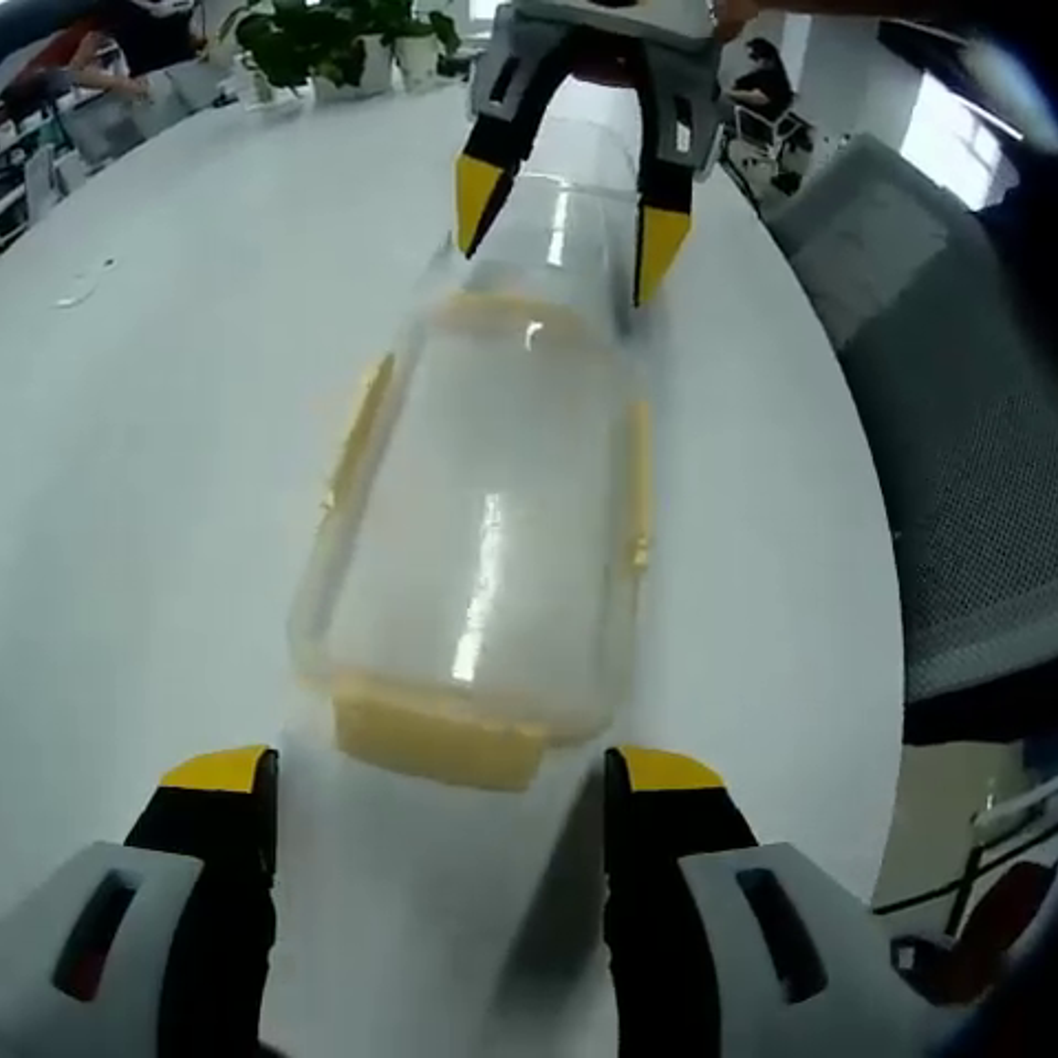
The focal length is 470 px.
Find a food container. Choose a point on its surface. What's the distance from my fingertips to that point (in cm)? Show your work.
Where the fingertips would meet: at (452, 712), depth ≈ 12.4 cm
Food container: at (463, 616), depth ≈ 15.1 cm
Ahead = object depth - fingertip depth = 15.1 - 12.4 = 2.7 cm
Right of the fingertips ≈ 0.3 cm
Down from the fingertips ≈ -2.3 cm
Distance = √(ahead² + right² + down²) = √(2.7² + 0.3² + (-2.3)²) = 3.6 cm
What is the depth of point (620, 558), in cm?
15.9
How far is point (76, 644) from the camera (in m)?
0.144
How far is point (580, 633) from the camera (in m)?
0.148
